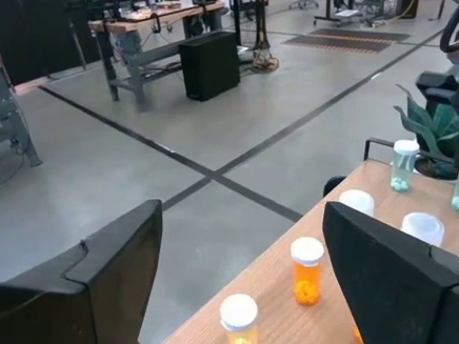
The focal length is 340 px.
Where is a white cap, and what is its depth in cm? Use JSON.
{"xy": [239, 311], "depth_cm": 23.8}
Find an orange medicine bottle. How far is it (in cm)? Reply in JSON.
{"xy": [306, 245], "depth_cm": 28.4}
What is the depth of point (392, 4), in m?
5.42
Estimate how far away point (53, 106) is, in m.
3.92
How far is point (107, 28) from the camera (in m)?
3.29
